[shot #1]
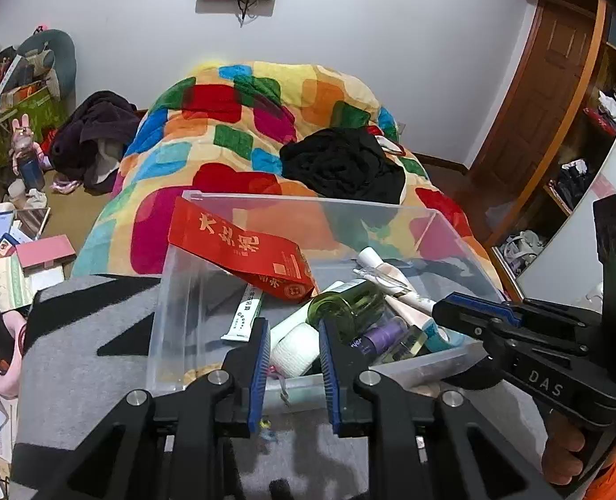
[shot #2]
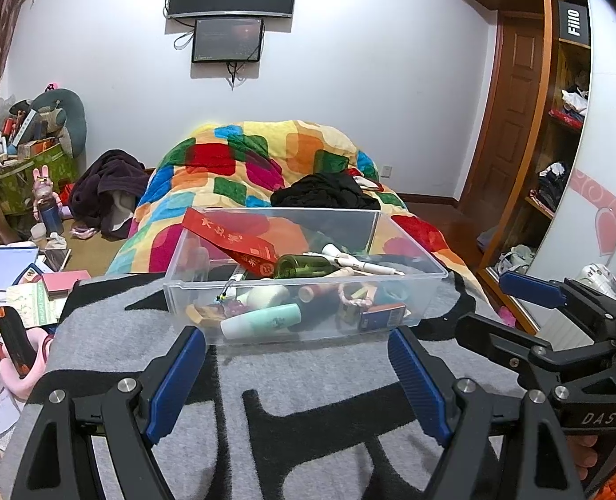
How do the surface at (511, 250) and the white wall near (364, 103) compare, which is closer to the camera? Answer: Closer: the surface at (511, 250)
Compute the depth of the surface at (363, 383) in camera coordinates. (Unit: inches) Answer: Maybe 8.3 inches.
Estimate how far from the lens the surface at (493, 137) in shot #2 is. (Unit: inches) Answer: Roughly 69.4 inches from the viewpoint.
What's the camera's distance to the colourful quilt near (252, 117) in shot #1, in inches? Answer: Somewhere near 25.3 inches.
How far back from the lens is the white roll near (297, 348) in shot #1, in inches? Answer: Depth: 6.5 inches.
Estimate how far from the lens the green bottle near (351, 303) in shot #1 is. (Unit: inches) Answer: Approximately 7.3 inches.
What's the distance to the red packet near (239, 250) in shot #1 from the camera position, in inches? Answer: Estimated at 8.1 inches.
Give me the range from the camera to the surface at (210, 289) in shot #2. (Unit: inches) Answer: I'd estimate 7.5 inches.
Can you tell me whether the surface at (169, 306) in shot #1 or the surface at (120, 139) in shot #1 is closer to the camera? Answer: The surface at (169, 306) in shot #1 is nearer the lens.
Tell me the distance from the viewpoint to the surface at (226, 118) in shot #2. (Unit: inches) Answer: The surface at (226, 118) in shot #2 sits about 59.8 inches away.
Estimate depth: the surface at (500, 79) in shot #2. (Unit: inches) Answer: The depth is 59.3 inches.
